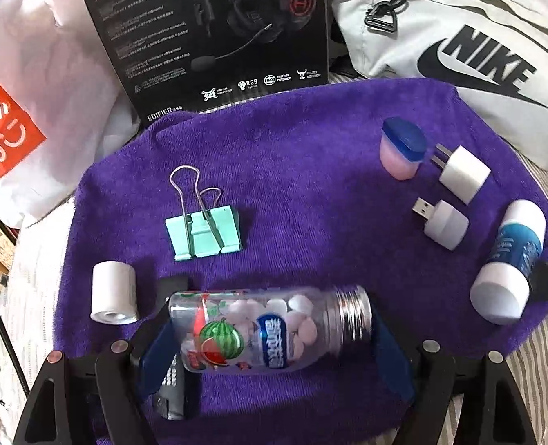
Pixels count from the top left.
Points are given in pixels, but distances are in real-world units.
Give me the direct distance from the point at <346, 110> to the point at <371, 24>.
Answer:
10.6 centimeters
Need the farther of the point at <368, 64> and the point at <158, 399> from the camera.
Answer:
the point at <368, 64>
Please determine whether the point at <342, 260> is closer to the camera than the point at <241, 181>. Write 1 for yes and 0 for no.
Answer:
1
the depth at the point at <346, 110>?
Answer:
18.0 centimeters
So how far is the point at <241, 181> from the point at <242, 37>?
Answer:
14.1 centimeters
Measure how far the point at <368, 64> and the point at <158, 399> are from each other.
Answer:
32.4 centimeters
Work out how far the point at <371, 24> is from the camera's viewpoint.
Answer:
17.0 centimeters
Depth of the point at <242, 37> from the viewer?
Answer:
18.2 centimeters
